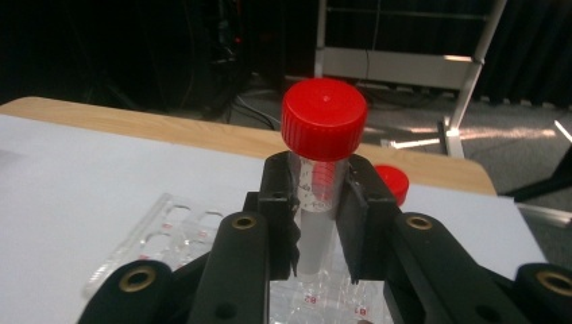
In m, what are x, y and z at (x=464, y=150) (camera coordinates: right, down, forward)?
(0.887, -0.053, 1.442)

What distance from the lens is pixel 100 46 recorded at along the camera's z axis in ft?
4.466

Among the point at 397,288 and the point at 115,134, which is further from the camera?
the point at 115,134

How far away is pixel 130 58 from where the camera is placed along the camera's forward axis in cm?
139.2

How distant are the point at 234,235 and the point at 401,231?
0.124 feet

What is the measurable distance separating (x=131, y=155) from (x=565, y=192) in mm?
1583

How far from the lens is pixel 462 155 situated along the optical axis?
4.452 ft

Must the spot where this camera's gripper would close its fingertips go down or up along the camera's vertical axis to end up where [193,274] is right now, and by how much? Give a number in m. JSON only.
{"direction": "down", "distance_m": 0.018}

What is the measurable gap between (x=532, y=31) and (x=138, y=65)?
2.062 m

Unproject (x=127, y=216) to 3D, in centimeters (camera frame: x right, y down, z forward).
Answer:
(-15.5, 5.4, 28.6)

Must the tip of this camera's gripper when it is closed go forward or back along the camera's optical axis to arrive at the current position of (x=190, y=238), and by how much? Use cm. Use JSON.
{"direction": "forward", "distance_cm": 6.7}

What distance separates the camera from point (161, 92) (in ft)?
4.840

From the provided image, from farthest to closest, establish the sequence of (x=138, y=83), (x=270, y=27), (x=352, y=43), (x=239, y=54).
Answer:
(x=239, y=54) > (x=352, y=43) > (x=270, y=27) > (x=138, y=83)

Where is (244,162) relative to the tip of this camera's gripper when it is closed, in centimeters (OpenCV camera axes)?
(-5.8, -0.5, 24.2)

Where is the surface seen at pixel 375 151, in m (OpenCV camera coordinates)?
(0.125, -0.013, 0.407)

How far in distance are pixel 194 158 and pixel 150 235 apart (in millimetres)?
191

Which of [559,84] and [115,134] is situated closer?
[115,134]

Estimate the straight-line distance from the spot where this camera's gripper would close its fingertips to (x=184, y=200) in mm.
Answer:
123

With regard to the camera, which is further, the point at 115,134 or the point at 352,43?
the point at 352,43

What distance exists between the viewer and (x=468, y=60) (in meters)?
1.352

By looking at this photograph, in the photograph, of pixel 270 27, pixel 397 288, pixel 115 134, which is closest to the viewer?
pixel 397 288

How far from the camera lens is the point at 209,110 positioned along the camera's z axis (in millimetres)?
1678

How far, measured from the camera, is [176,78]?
4.837 ft

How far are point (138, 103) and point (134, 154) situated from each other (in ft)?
4.324

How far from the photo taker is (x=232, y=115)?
1778 mm

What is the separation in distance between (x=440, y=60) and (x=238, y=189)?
4.687 feet

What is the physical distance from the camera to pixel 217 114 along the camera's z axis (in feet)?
5.742
